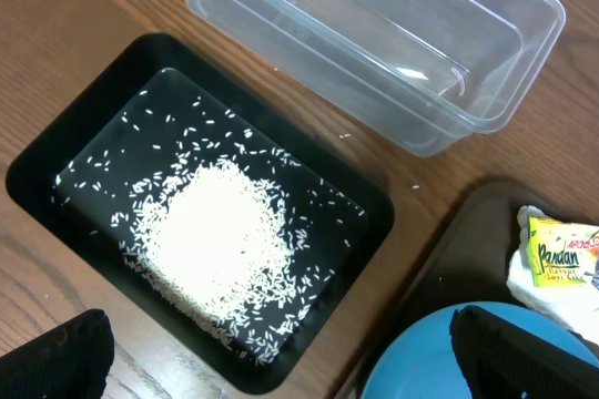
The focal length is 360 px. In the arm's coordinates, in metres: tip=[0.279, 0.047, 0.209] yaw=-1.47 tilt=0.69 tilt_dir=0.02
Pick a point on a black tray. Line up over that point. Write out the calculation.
Black tray: pixel (158, 67)
Spot straight below the gripper: (260, 299)
Error right in the picture ≈ -0.101 m
Error up in the picture ≈ 0.212 m
Picture right, in the arm's axes = (cos(yaw), sin(yaw)) = (cos(-1.47), sin(-1.47)) = (0.101, -0.995)
Picture up, in the arm's axes = (-sin(yaw), cos(yaw)) = (0.995, 0.101)
Move = error right · picture right + error up · picture up = -0.101 · (0.101, -0.995) + 0.212 · (0.995, 0.101) = (0.201, 0.122) m
Target = tip + move = (0.279, 0.047) + (0.201, 0.122) = (0.480, 0.169) m
Length of the move = √(0.201² + 0.122²) = 0.235 m
Lined up to begin with (within 0.02 m)? 0.235 ≥ 0.02, so no
